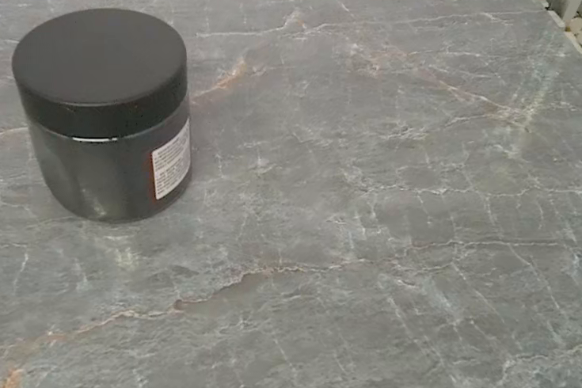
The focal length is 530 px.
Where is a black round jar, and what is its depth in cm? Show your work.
Location: (103, 115)
Edges: (27, 119), (189, 111)
Span in pixels = sqrt((189 - 27)^2 + (119 - 111)^2) = 162 px
Physical span ≈ 6.3 cm
Distance from the camera = focal length * physical span / span in pixels = 530 * 6.3 / 162 = 20.6 cm
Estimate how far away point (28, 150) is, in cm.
27.0
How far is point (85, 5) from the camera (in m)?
0.370
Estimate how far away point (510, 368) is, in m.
0.199
